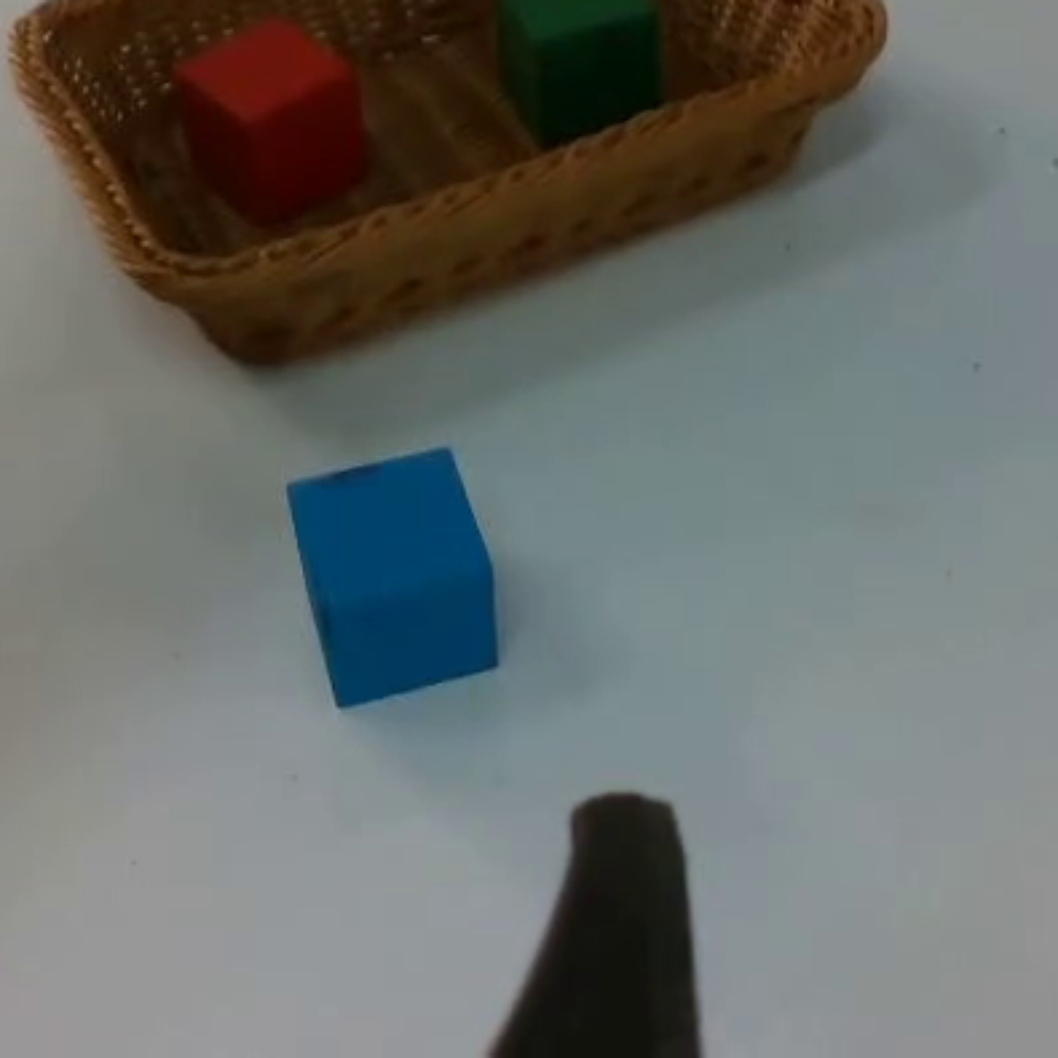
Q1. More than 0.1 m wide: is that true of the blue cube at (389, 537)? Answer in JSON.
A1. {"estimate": false}

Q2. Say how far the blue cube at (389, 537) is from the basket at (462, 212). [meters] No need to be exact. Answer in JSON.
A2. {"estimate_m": 0.13}

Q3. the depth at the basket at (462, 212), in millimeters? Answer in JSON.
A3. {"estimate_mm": 537}

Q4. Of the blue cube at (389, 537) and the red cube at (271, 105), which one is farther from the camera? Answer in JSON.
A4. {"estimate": "red cube"}

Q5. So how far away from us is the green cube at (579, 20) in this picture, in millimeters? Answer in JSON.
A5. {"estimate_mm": 609}

